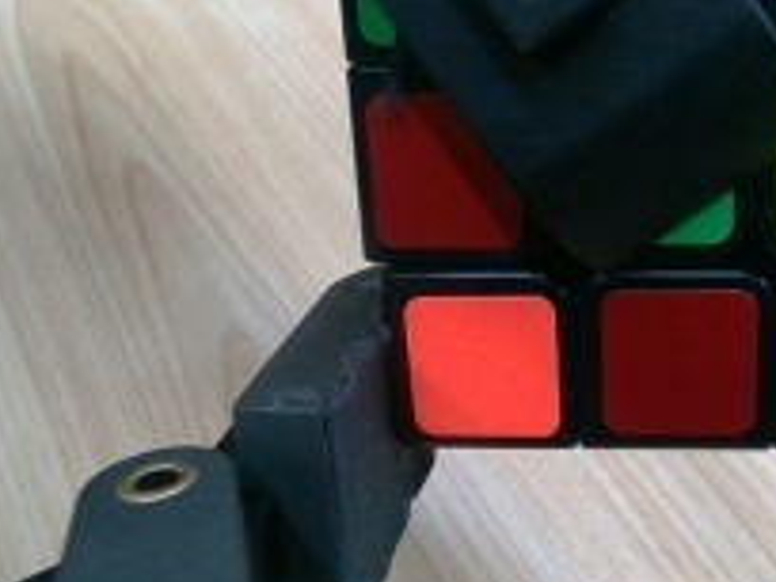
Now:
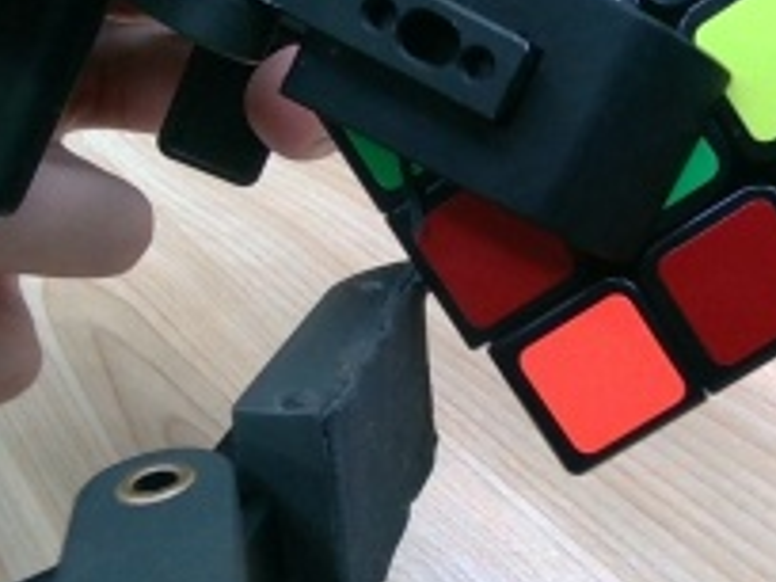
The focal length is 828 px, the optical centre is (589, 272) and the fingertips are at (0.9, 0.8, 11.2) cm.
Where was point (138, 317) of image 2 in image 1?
[119, 55]
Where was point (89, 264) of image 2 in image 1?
out of view
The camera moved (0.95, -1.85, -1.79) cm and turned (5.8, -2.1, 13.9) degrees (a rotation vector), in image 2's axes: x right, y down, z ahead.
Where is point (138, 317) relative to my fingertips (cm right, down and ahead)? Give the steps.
Same point in image 1: (119, 55)
Lens distortion: small
With the camera's turn undone = (119, 55) rotated by (-5.8, 2.1, -13.9) degrees = (137, 256)
Disparity in y = 256 - 317 = -61 px
Pixels from centre = 256 - 272 = -16 px
Depth = (focal length * move down - pixels from centre * move ahead) / disparity = (828 * (-1.85) - (-16) * (-1.79)) / (-61) = (-1531.8 - 28.64) / (-61) = -1560.44 / (-61) = 25.6 cm
Right of the camera = (x - centre x) * depth / focal length = (138 - 589) * 25.6 / 828 = -13.9 cm
Down from the camera = (y - centre y) * depth / focal length = (317 - 272) * 25.6 / 828 = 1.4 cm
Offset = (right, down, depth) - fingertips = (-13.9, 1.4, 25.6) - (0.9, 0.8, 11.2) = (-14.8, 0.6, 14.4) cm
If I closed now, would that point be between the fingertips? no
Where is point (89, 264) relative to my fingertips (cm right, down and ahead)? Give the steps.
Same point in image 1: out of view, so can't triangulate
Depth ≈ 12.6 cm
Right of the camera = (x - centre x) * depth / focal length = (89 - 589) * 12.6 / 828 = -7.6 cm
Down from the camera = (y - centre y) * depth / focal length = (264 - 272) * 12.6 / 828 = -0.1 cm
Offset = (right, down, depth) - fingertips = (-7.6, -0.1, 12.6) - (0.9, 0.8, 11.2) = (-8.5, -0.9, 1.4) cm
If I closed now, would that point be between the fingertips? no
